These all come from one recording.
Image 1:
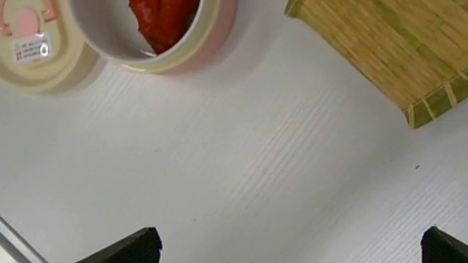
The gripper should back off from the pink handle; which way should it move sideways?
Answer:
Right
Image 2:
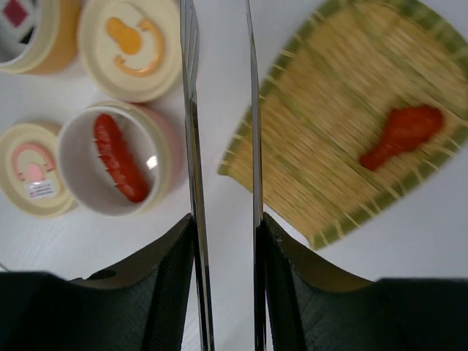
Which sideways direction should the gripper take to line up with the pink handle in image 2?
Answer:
Left
